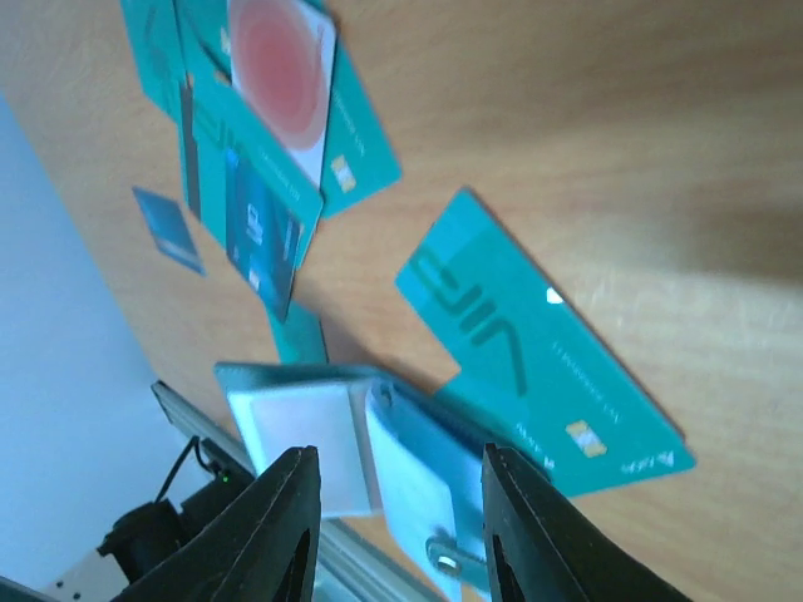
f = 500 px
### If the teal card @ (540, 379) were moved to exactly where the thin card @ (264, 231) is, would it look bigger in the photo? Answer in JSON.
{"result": "no"}

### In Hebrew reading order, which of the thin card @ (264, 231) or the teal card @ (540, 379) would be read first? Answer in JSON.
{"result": "the teal card"}

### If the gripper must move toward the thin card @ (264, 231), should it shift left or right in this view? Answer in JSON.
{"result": "left"}

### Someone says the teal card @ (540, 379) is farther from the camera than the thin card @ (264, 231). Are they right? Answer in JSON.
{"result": "no"}

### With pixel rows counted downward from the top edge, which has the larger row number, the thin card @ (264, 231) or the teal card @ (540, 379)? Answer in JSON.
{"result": "the teal card"}

